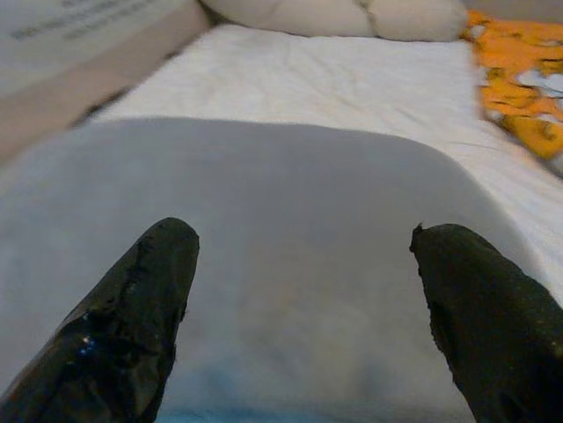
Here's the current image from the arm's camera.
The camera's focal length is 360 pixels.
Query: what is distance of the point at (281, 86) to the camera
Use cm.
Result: Roughly 68.9 centimeters
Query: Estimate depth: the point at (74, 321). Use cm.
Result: Roughly 6.1 centimeters
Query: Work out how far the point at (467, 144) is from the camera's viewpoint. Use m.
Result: Roughly 0.533 meters
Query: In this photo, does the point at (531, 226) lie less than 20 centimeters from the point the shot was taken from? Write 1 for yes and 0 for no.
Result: 0
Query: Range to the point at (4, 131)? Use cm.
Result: Roughly 44.6 centimeters
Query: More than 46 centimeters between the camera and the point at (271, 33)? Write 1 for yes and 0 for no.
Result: 1
